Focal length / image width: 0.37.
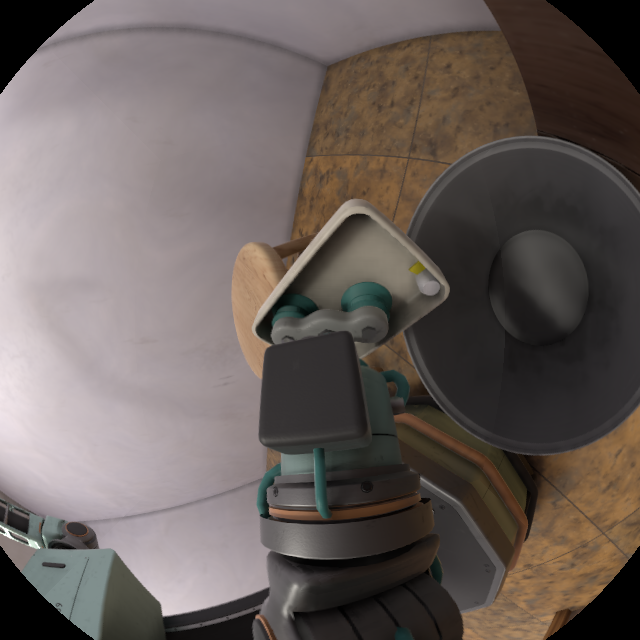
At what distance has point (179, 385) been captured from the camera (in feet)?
2.87

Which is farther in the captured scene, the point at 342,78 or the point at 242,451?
the point at 242,451

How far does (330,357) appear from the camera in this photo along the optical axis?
7.1cm

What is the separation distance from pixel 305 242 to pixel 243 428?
121.0 centimetres

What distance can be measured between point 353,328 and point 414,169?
0.47 m

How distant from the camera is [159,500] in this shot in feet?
3.88

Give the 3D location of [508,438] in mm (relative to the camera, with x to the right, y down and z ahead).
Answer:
(157, 99, 134)

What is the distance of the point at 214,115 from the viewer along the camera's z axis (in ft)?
1.49

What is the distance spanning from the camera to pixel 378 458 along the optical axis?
71 mm

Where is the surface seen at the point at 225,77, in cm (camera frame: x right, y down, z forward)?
(-27.9, -71.7, 38.9)

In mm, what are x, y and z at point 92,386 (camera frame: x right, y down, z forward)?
(-908, 265, 601)

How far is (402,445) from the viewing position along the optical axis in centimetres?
27.4

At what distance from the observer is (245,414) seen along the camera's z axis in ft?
4.04

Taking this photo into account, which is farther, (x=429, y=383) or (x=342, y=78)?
(x=342, y=78)

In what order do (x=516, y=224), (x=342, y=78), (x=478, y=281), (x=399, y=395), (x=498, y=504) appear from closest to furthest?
(x=399, y=395) → (x=498, y=504) → (x=516, y=224) → (x=478, y=281) → (x=342, y=78)

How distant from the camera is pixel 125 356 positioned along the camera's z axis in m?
0.66

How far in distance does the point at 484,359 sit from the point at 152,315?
895 millimetres

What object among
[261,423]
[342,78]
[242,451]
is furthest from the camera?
[242,451]

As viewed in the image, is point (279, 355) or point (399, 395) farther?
point (399, 395)

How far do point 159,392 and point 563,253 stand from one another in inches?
51.29

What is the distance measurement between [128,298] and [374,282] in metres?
0.80

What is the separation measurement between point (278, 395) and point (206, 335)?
0.89 m

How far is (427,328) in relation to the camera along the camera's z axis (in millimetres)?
220
